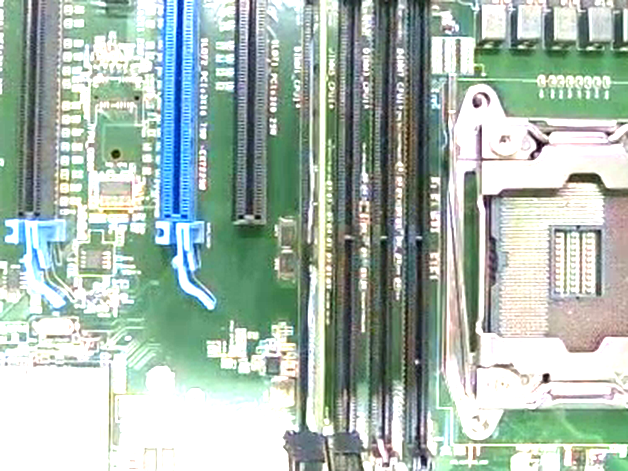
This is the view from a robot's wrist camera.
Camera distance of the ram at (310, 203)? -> About 7.2 in
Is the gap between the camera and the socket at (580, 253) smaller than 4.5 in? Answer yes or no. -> No
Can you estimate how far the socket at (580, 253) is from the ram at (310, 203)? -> About 3.2 in
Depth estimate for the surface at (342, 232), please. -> About 7.6 in
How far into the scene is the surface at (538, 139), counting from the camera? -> About 7.6 in
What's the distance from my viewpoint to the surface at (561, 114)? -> About 7.7 in
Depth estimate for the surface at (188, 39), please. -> About 7.4 in
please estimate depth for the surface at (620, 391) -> About 7.6 in
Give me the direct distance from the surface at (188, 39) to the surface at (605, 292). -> About 5.6 in
